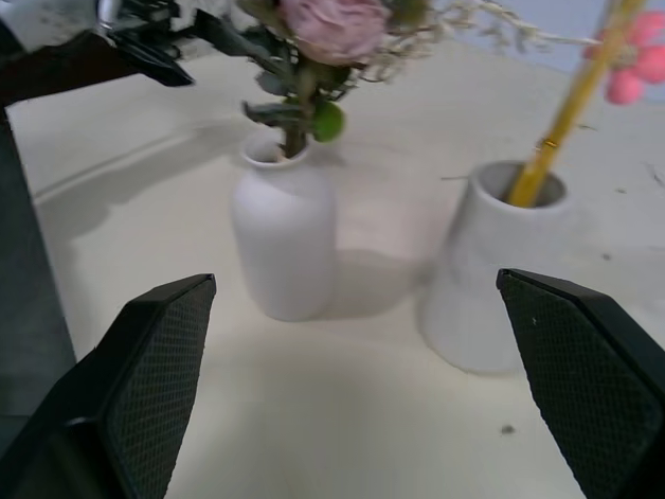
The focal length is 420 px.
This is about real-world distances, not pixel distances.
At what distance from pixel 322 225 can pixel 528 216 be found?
128 mm

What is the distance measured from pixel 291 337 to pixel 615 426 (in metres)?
0.27

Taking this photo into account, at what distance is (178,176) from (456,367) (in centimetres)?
36.2

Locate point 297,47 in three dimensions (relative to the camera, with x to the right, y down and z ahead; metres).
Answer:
(-0.017, -0.098, 0.203)

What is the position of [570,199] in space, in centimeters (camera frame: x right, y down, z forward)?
(12.6, -2.6, 22.3)

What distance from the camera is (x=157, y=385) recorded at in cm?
6.8

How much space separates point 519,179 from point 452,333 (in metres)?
0.11

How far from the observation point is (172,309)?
7.5cm

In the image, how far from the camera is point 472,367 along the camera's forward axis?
29.6 centimetres

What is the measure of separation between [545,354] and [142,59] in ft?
1.17

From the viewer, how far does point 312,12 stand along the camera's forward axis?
0.579 feet

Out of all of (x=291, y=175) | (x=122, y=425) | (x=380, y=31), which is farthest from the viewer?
(x=291, y=175)

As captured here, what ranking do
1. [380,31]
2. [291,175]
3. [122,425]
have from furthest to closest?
[291,175] → [380,31] → [122,425]

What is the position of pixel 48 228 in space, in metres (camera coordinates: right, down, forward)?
(-0.290, -0.022, 0.420)

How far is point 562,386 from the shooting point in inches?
3.01

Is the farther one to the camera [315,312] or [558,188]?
[315,312]

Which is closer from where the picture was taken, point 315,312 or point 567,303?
point 567,303

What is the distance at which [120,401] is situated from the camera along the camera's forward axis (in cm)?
5.7

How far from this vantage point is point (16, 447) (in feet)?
0.17

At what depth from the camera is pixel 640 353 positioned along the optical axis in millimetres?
63

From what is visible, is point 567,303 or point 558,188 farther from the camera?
point 558,188

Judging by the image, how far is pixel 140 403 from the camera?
2.44 inches

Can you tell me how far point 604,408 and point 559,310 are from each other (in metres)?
0.02
